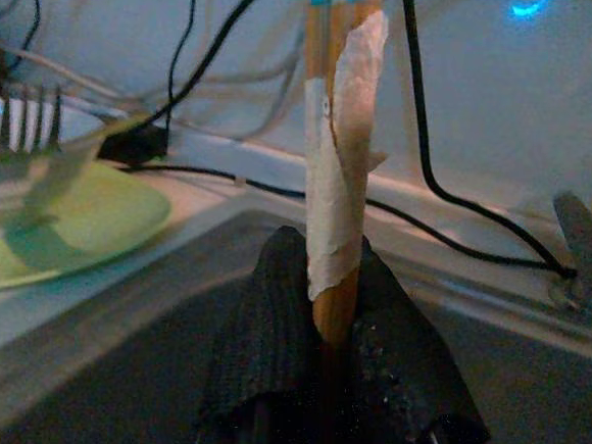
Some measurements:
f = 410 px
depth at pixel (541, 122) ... 12 in.
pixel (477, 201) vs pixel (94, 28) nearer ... Pixel (477, 201).
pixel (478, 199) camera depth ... 13 in.
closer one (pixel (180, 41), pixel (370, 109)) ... Pixel (370, 109).
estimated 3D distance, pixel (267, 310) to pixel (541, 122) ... 12 in.
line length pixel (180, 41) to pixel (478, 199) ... 12 in.
